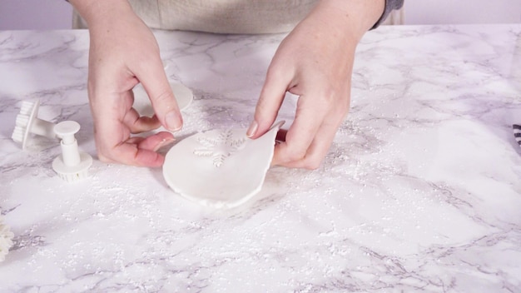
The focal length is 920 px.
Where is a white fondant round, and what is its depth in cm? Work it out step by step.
Position in the image: (220, 166)
Edges: (165, 177), (272, 155)
Span in the image = sqrt((272 - 165)**2 + (177 - 155)**2) = 109 px
Actual span ~ 10.5 cm
Distance from the camera = focal length * actual span / span in the image = 920 * 10.5 / 109 = 88.6 cm
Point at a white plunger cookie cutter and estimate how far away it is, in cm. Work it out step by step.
Position in the image: (71, 154)
Edges: (65, 121), (75, 181)
Span in the image = sqrt((75 - 65)**2 + (181 - 121)**2) = 61 px
Actual span ~ 5.9 cm
Distance from the camera = focal length * actual span / span in the image = 920 * 5.9 / 61 = 89.0 cm
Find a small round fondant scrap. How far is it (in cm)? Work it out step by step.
Position in the image: (147, 106)
Edges: (134, 102), (193, 94)
Span in the image = sqrt((193 - 134)**2 + (102 - 94)**2) = 60 px
Actual span ~ 6.6 cm
Distance from the camera = focal length * actual span / span in the image = 920 * 6.6 / 60 = 101.2 cm
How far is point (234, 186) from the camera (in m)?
0.87
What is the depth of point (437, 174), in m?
0.91
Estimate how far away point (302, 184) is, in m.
0.90
